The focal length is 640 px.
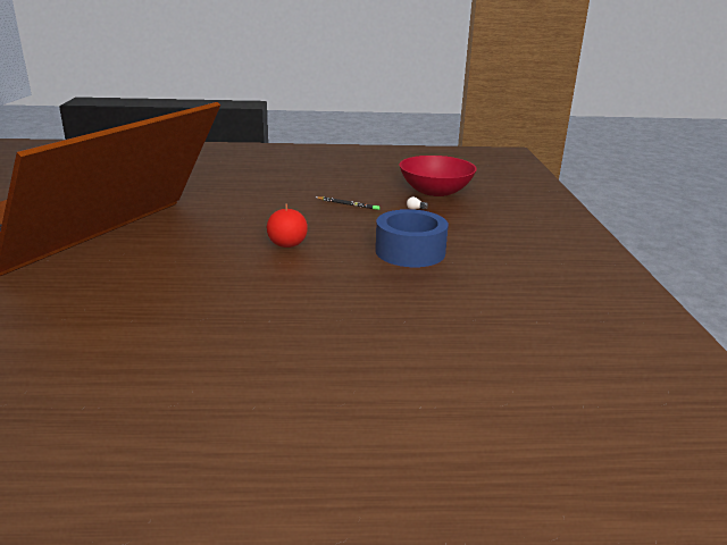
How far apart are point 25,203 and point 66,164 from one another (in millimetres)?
69

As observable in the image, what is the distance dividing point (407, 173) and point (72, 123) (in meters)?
1.542

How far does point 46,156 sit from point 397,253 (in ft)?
1.520

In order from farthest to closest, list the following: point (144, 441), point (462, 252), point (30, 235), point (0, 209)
point (0, 209)
point (462, 252)
point (30, 235)
point (144, 441)

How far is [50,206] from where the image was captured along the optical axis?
2.714 ft

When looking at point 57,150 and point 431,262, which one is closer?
point 57,150

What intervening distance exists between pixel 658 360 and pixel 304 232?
50.2 centimetres

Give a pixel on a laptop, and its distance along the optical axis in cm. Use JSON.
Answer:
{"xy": [98, 183], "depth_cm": 87.6}

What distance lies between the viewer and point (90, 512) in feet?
1.641

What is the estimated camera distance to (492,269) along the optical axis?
91.1cm

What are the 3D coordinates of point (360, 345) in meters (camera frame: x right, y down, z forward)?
(-0.003, 0.083, 0.724)

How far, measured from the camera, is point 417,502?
51.9cm

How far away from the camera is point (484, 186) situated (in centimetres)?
124.1

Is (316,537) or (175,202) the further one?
(175,202)

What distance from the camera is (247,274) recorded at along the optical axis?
2.877 feet

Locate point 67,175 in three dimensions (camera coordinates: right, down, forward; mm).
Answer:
(-376, -123, 809)

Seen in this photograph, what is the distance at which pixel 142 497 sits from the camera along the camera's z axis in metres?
0.515

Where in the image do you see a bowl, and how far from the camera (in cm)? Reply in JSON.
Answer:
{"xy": [437, 169], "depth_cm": 125.2}

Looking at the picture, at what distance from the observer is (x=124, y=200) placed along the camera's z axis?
964mm
